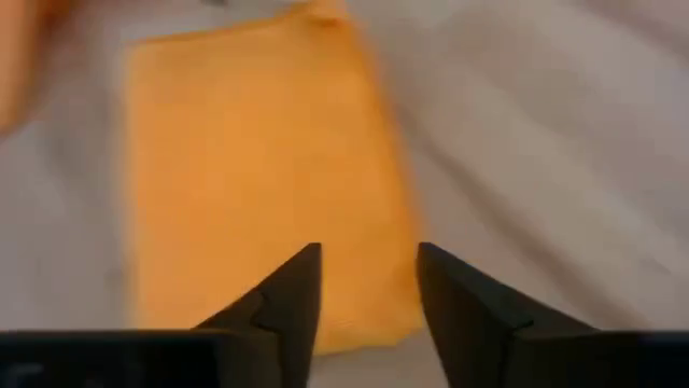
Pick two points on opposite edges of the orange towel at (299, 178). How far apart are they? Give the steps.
Physical size ≈ 16.1 cm
Endpoints: (129, 187), (401, 174)
Size in pixels = √((401 - 129)² + (187 - 174)²) = 272 px
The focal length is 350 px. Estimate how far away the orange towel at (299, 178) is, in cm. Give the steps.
Distance = focal length · physical size / size in pixels = 350 · 16.1 / 272 = 20.7 cm
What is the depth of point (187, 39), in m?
0.232
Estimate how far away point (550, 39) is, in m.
0.197
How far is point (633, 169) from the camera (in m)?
0.170
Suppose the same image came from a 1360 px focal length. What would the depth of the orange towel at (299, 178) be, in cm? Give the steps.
Distance = focal length · physical size / size in pixels = 1360 · 16.1 / 272 = 80.5 cm
